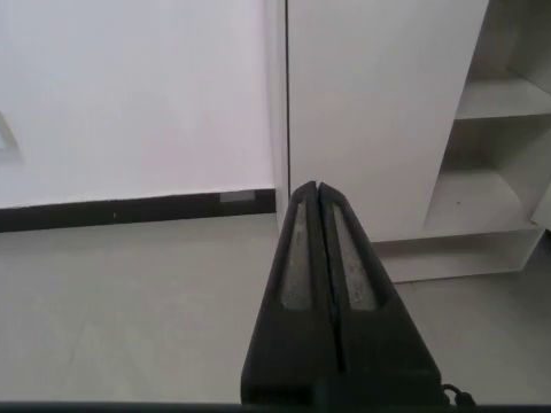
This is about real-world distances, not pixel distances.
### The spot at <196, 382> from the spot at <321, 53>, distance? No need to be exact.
530 mm.

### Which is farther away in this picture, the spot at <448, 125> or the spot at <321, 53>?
The spot at <448, 125>.

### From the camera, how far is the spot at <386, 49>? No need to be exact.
444 mm.

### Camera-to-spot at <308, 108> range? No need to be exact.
479 mm.

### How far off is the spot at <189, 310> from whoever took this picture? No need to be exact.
704 mm.

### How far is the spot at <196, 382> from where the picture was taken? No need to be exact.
608 mm.

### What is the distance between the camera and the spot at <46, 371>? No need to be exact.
630 mm.

